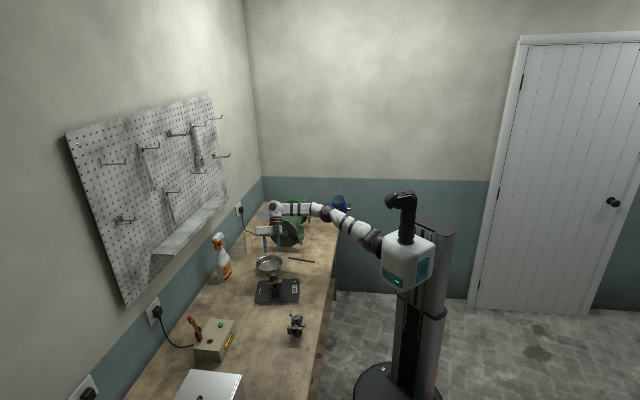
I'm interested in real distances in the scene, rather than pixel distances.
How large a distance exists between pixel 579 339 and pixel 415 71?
90.37 inches

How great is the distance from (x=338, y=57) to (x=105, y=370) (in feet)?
6.750

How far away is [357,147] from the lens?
7.960ft

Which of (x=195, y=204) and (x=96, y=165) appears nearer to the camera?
(x=96, y=165)

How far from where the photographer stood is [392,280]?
1377mm

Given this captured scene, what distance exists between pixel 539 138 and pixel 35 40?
2.503 metres

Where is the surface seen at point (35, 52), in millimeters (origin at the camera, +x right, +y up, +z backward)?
(-726, 377, -836)

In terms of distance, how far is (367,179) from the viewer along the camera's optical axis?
8.263ft

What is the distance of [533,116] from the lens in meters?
2.073

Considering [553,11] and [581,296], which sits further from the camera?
[581,296]

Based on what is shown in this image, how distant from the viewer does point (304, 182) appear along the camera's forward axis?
260.5cm

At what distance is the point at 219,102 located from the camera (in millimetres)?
1862

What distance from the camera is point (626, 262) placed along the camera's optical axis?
98.19 inches

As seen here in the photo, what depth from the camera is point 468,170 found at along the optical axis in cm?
237.8

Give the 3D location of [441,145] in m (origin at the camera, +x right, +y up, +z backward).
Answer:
(0.865, 0.388, -2.333)

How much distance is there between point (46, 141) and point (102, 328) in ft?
2.017

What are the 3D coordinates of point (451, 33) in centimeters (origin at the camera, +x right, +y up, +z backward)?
(82.0, 103.8, -204.2)

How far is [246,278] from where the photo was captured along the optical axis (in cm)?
176.4

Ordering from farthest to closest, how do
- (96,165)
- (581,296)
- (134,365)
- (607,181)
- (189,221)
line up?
(581,296)
(607,181)
(189,221)
(134,365)
(96,165)

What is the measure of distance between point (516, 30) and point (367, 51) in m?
0.897

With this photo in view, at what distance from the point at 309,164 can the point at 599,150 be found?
192.3 centimetres

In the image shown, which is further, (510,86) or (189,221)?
(510,86)

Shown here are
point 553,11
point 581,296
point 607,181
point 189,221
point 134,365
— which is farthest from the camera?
point 581,296
